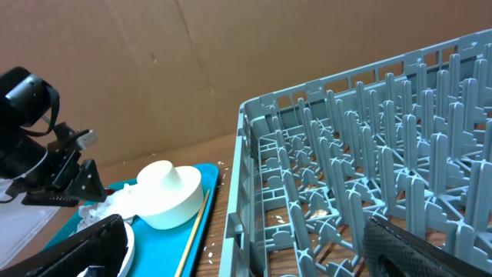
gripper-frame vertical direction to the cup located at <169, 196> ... down
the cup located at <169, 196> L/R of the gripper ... left
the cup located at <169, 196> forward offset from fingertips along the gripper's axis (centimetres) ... 22.8
